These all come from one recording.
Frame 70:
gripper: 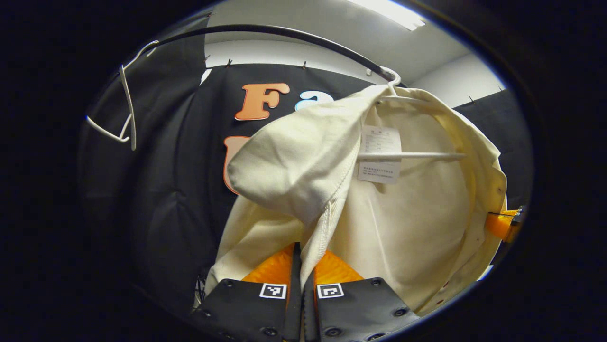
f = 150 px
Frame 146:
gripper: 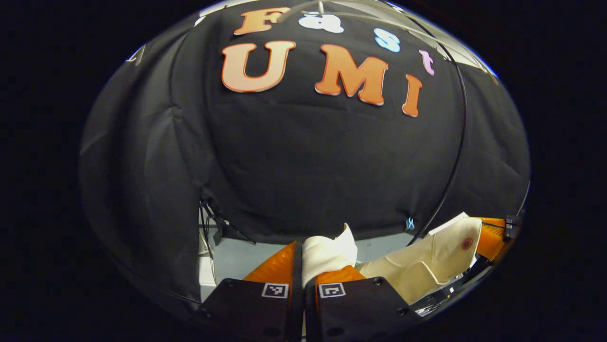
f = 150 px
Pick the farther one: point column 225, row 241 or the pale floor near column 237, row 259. point column 225, row 241
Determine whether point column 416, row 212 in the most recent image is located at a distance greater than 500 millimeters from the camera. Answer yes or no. yes
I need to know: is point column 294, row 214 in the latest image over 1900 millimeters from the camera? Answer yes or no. no
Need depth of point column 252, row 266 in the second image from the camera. 744 millimeters
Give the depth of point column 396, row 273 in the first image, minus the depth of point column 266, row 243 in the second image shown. -827 millimeters
